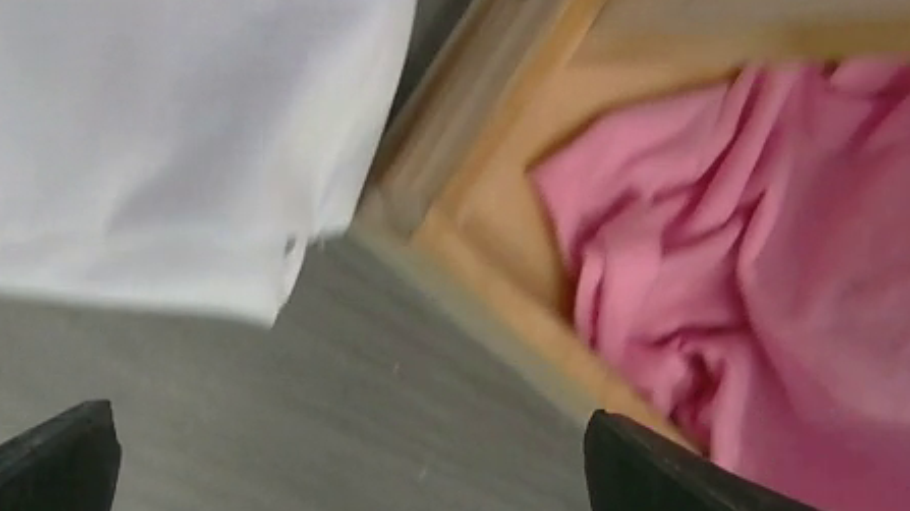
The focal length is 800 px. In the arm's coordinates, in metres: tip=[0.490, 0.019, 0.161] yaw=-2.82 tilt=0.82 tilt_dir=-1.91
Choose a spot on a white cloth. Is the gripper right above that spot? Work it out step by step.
White cloth: at (41, 68)
Going straight down, the gripper lands at: (126, 293)
Offset right in the picture: about -0.024 m
Offset up in the picture: about 0.068 m
Picture right, in the arm's axes = (cos(yaw), sin(yaw)) = (cos(-2.82), sin(-2.82)) = (-0.949, -0.316)
Picture up, in the arm's axes = (-sin(yaw), cos(yaw)) = (0.316, -0.949)
Move = offset right * picture right + offset up * picture up = -0.024 * (-0.949, -0.316) + 0.068 * (0.316, -0.949) = (0.044, -0.057) m
New position = tip + move = (0.490, 0.019) + (0.044, -0.057) = (0.534, -0.038) m
Distance to move = sqrt(0.044^2 + (-0.057)^2) = 0.072 m
Lined up (within 0.02 m)? 0.072 >= 0.02, so no
